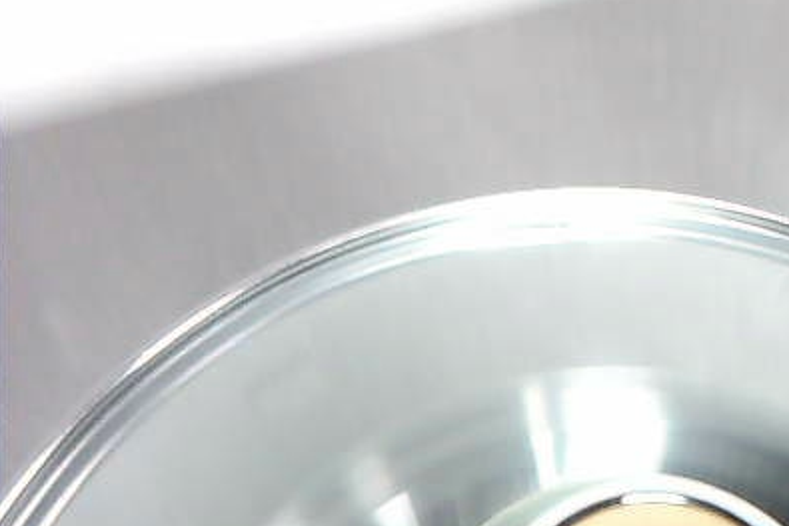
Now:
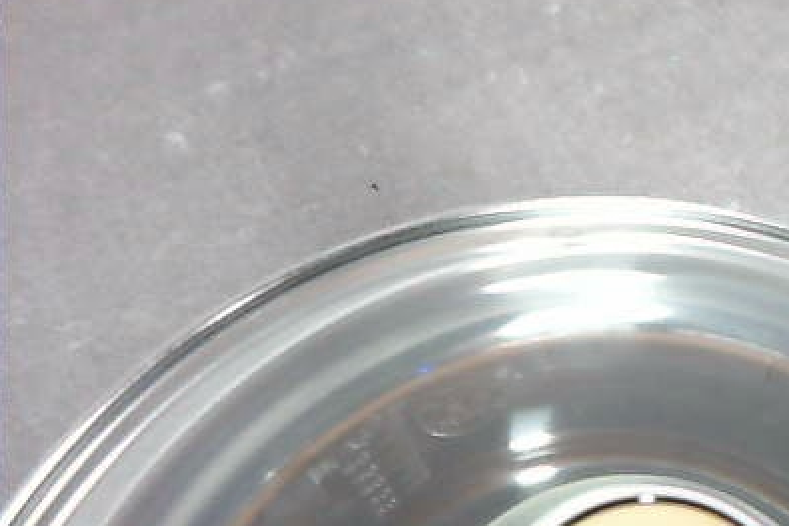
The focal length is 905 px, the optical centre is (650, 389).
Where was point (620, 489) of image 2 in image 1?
moved
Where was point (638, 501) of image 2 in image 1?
moved
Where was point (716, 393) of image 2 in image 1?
hidden
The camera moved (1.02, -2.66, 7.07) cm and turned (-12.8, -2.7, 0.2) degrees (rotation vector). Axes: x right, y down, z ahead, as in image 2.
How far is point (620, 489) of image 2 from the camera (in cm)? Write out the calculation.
Match in image 1: it moved, so can't triangulate
Estimated depth ≈ 11.7 cm
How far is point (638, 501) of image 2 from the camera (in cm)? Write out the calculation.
Match in image 1: it moved, so can't triangulate
Estimated depth ≈ 11.6 cm
